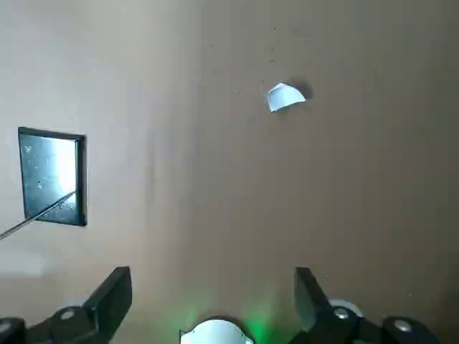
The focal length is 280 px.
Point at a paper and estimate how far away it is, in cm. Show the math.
Pixel: (282, 96)
Endpoints: (267, 100), (297, 90)
Size in pixels = √((297 − 267)² + (100 − 90)²) = 32 px
Physical size ≈ 6.0 cm
Distance from the camera = focal length × physical size ÷ size in pixels = 280 × 6.0 ÷ 32 = 52.5 cm
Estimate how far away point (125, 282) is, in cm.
13.2
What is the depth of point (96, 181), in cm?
60.0
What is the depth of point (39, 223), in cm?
62.9
